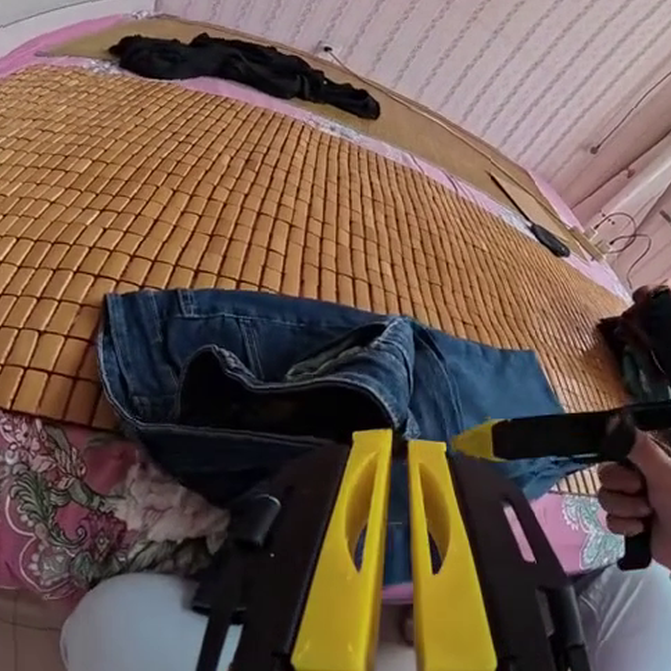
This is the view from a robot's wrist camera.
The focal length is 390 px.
Would you say the point at column 566, row 183 or the point at column 124, row 337 is farther from the camera? -> The point at column 566, row 183 is further away.
Camera-to-point at column 122, row 526 range? -> Depth: 23.3 cm.
Determine the distance from the point at column 619, row 656 to the point at column 566, row 183. -> Around 228.7 cm, point to point.
The point at column 173, row 254 — depth? -> Roughly 43.5 cm.
For this photo, is the point at column 162, row 362 or the point at column 488, row 290 closer to the camera? -> Should be the point at column 162, row 362.
